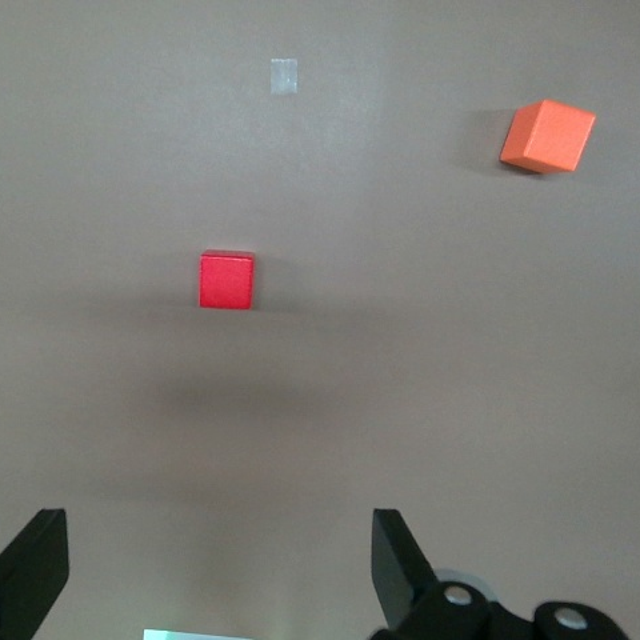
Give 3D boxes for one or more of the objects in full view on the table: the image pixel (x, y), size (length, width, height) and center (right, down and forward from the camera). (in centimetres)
1. orange cube: [544, 136], [5.7, 5.6, 4.5], [19.8, -16.3, 49.6] cm
2. red cube: [226, 276], [5.1, 4.9, 4.7], [-8.8, -4.1, 49.0] cm

